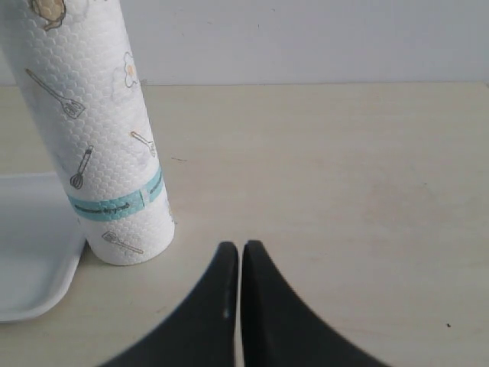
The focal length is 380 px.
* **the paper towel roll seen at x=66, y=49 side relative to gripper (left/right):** left
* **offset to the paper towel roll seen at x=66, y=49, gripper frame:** 105 mm left, 59 mm up, 140 mm forward
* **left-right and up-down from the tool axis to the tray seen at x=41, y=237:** 197 mm left, 125 mm down
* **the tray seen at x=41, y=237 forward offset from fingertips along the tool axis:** 230 mm
